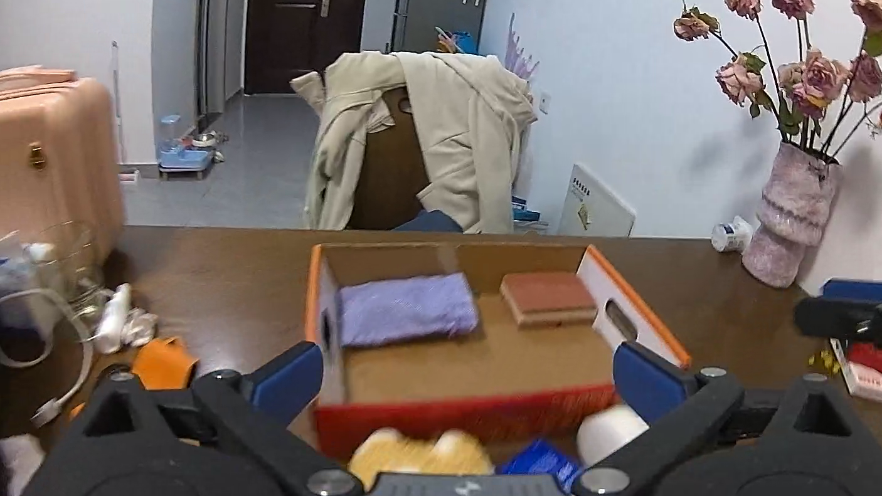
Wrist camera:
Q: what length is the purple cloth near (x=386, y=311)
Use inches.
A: 5
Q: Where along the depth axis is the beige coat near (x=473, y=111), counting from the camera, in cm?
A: 113
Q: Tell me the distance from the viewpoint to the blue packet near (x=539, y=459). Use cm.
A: 33
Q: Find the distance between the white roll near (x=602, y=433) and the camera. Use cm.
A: 34
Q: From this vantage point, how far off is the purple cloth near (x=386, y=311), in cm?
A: 46
